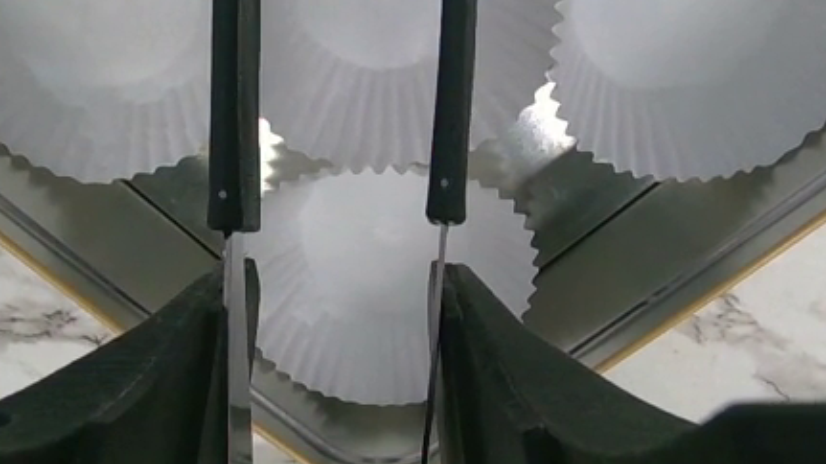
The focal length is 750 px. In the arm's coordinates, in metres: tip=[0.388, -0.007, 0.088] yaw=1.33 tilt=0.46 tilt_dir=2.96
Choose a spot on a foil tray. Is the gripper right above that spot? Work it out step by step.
Foil tray: pixel (635, 252)
Going straight down, the gripper lands at: (359, 149)
Offset right in the image ≈ 0.074 m
Offset up in the image ≈ -0.019 m
Image right, in the arm's axes = (cos(yaw), sin(yaw)) = (cos(1.33), sin(1.33)) = (0.238, 0.971)
Image up, in the arm's axes = (-sin(yaw), cos(yaw)) = (-0.971, 0.238)
Move = offset right × image right + offset up × image up = 0.074 × (0.238, 0.971) + (-0.019) × (-0.971, 0.238) = (0.036, 0.067) m
New position = tip + move = (0.388, -0.007) + (0.036, 0.067) = (0.424, 0.060) m
Distance to move = √(0.036² + 0.067²) = 0.076 m
Lined up (within 0.02 m)? 0.076 ≥ 0.02, so no
